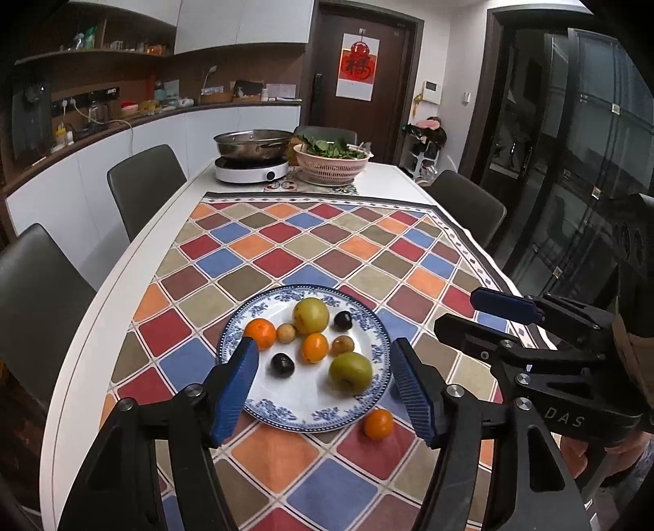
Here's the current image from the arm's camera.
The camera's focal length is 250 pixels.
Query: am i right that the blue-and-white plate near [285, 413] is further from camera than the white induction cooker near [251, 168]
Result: no
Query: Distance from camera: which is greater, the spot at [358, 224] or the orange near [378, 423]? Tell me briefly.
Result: Probably the spot at [358, 224].
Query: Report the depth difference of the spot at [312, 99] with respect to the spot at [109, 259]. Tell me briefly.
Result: 100.5 cm more distance.
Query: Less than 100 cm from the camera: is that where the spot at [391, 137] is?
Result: no
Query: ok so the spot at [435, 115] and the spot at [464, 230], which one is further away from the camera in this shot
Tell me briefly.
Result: The spot at [435, 115].
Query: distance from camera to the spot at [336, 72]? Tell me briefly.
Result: I'd estimate 168.9 cm.
